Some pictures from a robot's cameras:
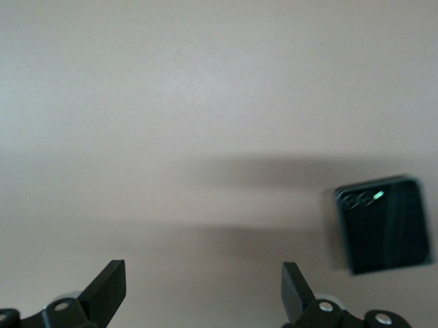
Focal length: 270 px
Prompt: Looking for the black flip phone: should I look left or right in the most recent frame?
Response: Right

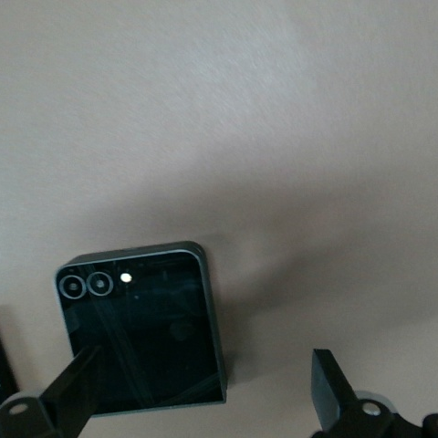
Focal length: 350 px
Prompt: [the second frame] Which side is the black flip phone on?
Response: Left

